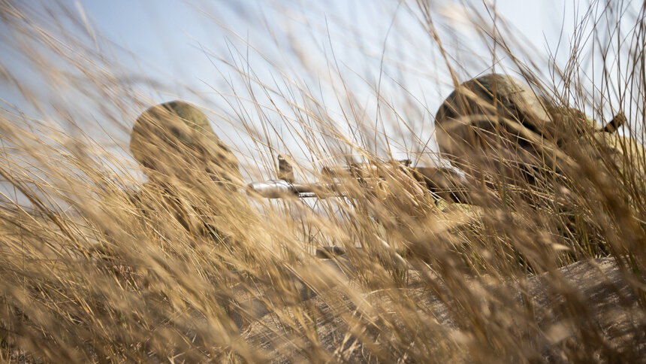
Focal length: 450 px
depth of the rifle
In m, please. No need to be exact. 1.13
Does the gap between the lens and the spot at (322, 277) exceed 1.6 meters? (Y/N) N
Let me know the depth of the spot at (318, 277). In m, please. No need to be exact. 0.78
